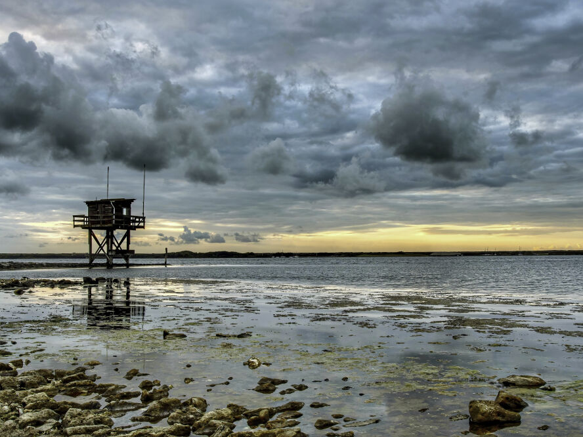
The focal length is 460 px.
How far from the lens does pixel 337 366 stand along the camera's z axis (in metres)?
11.2

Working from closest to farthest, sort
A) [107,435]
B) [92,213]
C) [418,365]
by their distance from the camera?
[107,435]
[418,365]
[92,213]

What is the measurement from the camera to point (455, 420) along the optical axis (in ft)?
25.0

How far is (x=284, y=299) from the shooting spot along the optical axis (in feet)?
94.9

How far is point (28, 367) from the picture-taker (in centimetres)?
1089

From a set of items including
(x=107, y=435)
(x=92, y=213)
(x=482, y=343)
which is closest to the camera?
(x=107, y=435)

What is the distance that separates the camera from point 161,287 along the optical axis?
37.7 m

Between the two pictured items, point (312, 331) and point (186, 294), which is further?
point (186, 294)

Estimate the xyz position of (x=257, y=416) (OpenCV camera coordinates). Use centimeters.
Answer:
(-57, 330, 756)

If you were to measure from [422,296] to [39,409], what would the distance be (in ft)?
85.8

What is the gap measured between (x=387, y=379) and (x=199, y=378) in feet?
13.6

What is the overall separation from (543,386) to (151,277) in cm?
4754

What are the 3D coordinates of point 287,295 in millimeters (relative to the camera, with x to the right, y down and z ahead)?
(-302, 5416, 31949)

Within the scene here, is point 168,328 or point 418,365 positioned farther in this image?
point 168,328

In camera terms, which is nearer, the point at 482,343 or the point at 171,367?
the point at 171,367

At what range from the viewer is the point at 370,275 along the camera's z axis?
62.5m

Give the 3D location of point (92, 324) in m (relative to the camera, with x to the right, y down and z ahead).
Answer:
(-7.75, 4.15, 17.72)

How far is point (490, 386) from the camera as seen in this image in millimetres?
9547

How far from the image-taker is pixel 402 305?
25.0 metres

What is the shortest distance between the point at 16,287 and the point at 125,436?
116 feet

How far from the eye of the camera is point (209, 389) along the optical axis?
9.28 meters

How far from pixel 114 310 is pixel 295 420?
16.9 meters

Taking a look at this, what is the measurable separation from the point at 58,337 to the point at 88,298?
46.6ft
